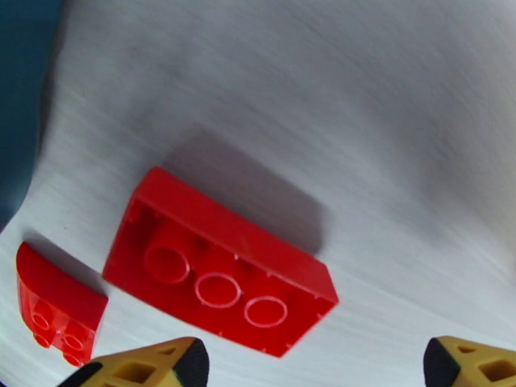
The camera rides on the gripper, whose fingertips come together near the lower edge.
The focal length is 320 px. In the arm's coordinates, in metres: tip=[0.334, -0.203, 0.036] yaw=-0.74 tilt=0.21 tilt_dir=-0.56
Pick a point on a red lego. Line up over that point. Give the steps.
Red lego: pixel (188, 256)
Where the gripper would land: (308, 343)
Error right in the picture ≈ -0.032 m
Error up in the picture ≈ 0.038 m
Picture right, in the arm's axes = (cos(yaw), sin(yaw)) = (cos(-0.74), sin(-0.74)) = (0.738, -0.674)
Picture up, in the arm's axes = (-sin(yaw), cos(yaw)) = (0.674, 0.738)
Move = error right × picture right + error up × picture up = -0.032 × (0.738, -0.674) + 0.038 × (0.674, 0.738) = (0.002, 0.050) m
Target = tip + move = (0.334, -0.203) + (0.002, 0.050) = (0.336, -0.153) m
Distance to move = √(0.002² + 0.050²) = 0.050 m
Already lined up (within 0.02 m)? 0.050 ≥ 0.02, so no
